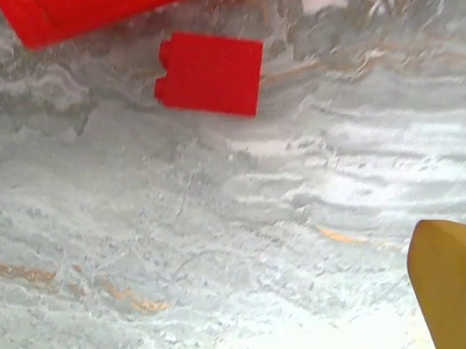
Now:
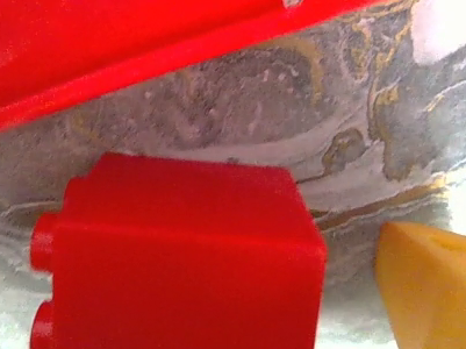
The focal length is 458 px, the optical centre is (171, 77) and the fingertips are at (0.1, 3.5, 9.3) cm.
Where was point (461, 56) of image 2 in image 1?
[321, 12]
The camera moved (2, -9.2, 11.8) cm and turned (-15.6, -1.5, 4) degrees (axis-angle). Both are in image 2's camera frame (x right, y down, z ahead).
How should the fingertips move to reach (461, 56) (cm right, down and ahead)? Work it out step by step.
In image 1: (321, 12)
Lens distortion: small
Without the rotation = (321, 12) rotated by (15.6, 1.5, -4) degrees = (338, -137)
Parallax in y = -137 − 56 = -193 px
Pixels from centre = -137 − 77 = -214 px
Depth = (focal length × move down − pixels from centre × move ahead) ÷ parallax = (458 × (-9.2) − (-214) × 11.8) ÷ (-193) = (-4213.6 − (-2525.2)) ÷ (-193) = -1688.4 ÷ (-193) = 8.7 cm
Right of the camera = (x − centre x) × depth ÷ focal length = (461 − 171) × 8.7 ÷ 458 = 5.5 cm
Down from the camera = (y − centre y) × depth ÷ focal length = (56 − 77) × 8.7 ÷ 458 = -0.4 cm
From the fingertips = (right, down, depth) − fingertips = (5.5, -0.4, 8.7) − (0.1, 3.5, 9.3) = (5.4, -3.9, -0.6) cm
Between the fingers? no
